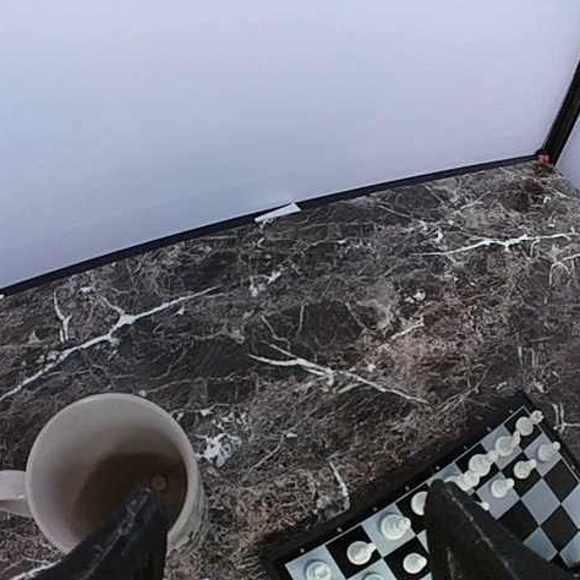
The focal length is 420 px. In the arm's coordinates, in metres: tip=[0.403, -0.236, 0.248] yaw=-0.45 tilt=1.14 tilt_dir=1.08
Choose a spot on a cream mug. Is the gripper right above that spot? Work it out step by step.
Cream mug: at (108, 446)
Going straight down, the gripper lands at: (275, 563)
Offset right in the image: about -0.107 m
Offset up in the image: about 0.060 m
Image right, in the arm's axes = (cos(yaw), sin(yaw)) = (cos(-0.45), sin(-0.45)) = (0.900, -0.435)
Image up, in the arm's axes = (-sin(yaw), cos(yaw)) = (0.435, 0.900)
Move = offset right * image right + offset up * image up = -0.107 * (0.900, -0.435) + 0.060 * (0.435, 0.900) = (-0.070, 0.101) m
Goal = tip + move = (0.403, -0.236) + (-0.070, 0.101) = (0.333, -0.135) m
Distance to move = sqrt((-0.070)^2 + 0.101^2) = 0.123 m
Lined up (within 0.02 m)? 0.123 >= 0.02, so no
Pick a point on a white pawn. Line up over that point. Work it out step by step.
White pawn: at (393, 527)
Going straight down, the gripper lands at: (275, 563)
Offset right in the image: about 0.088 m
Offset up in the image: about 0.023 m
Image right, in the arm's axes = (cos(yaw), sin(yaw)) = (cos(-0.45), sin(-0.45)) = (0.900, -0.435)
Image up, in the arm's axes = (-sin(yaw), cos(yaw)) = (0.435, 0.900)
Move = offset right * image right + offset up * image up = 0.088 * (0.900, -0.435) + 0.023 * (0.435, 0.900) = (0.089, -0.018) m
Goal = tip + move = (0.403, -0.236) + (0.089, -0.018) = (0.492, -0.254) m
Distance to move = sqrt(0.089^2 + (-0.018)^2) = 0.091 m
Lined up before the move (within 0.02 m)? 0.091 >= 0.02, so no
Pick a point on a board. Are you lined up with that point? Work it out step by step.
Board: at (554, 509)
Going straight down, the gripper lands at: (275, 563)
Offset right in the image: about 0.240 m
Offset up in the image: about 0.016 m
Image right, in the arm's axes = (cos(yaw), sin(yaw)) = (cos(-0.45), sin(-0.45)) = (0.900, -0.435)
Image up, in the arm's axes = (-sin(yaw), cos(yaw)) = (0.435, 0.900)
Move = offset right * image right + offset up * image up = 0.240 * (0.900, -0.435) + 0.016 * (0.435, 0.900) = (0.223, -0.090) m
Goal = tip + move = (0.403, -0.236) + (0.223, -0.090) = (0.626, -0.326) m
Distance to move = sqrt(0.223^2 + (-0.090)^2) = 0.240 m
Lined up (within 0.02 m)? 0.240 >= 0.02, so no
